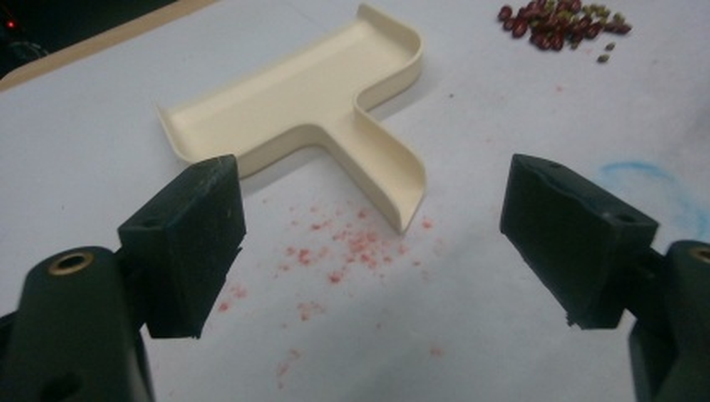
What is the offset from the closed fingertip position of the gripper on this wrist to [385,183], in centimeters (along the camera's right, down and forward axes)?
(1.2, -0.5, 8.9)

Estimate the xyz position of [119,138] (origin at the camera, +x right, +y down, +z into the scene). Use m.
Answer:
(-0.170, -0.046, 0.261)

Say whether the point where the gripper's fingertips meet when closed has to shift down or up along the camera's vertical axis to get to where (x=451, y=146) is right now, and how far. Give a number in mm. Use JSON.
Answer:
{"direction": "up", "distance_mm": 26}

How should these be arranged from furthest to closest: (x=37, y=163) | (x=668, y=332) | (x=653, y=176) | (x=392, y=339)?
1. (x=37, y=163)
2. (x=653, y=176)
3. (x=392, y=339)
4. (x=668, y=332)

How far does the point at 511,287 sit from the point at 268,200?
0.429ft

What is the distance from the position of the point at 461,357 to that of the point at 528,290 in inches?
1.60

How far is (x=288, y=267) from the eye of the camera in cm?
17.8

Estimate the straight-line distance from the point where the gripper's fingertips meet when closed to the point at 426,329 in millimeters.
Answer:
75

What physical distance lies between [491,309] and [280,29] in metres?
0.283

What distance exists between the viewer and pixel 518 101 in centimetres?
21.7

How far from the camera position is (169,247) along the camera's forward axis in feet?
0.229

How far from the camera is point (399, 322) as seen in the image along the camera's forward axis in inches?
6.02

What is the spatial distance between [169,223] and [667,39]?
30.2 cm

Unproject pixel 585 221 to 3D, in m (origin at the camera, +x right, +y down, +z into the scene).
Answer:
(0.049, 0.004, 0.077)

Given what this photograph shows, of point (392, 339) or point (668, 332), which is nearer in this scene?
point (668, 332)

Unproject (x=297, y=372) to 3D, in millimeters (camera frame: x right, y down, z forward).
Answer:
(-24, 70, 148)

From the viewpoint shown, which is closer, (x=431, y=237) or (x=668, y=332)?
(x=668, y=332)

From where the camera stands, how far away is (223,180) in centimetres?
9.2

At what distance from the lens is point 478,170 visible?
7.57 inches

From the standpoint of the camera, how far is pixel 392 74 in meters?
0.230

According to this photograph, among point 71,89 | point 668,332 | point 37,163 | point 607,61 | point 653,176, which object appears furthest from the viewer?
point 71,89

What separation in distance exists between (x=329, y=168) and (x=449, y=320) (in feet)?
0.349

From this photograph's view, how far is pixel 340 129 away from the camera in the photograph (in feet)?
0.749

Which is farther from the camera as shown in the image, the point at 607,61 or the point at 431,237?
the point at 607,61

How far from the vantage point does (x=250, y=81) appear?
0.276 metres

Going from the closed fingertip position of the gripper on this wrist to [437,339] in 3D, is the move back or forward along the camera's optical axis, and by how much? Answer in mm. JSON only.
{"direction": "forward", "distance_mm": 38}

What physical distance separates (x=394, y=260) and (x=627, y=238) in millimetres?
108
